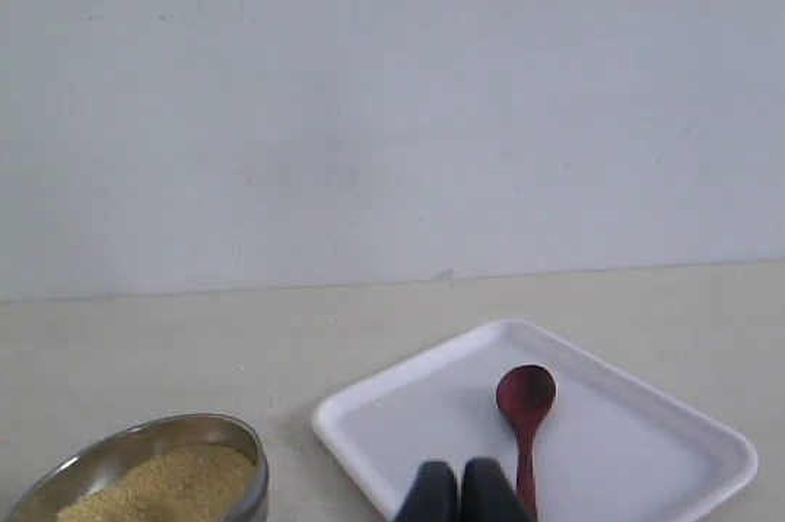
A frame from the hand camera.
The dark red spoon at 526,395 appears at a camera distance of 0.50 meters.
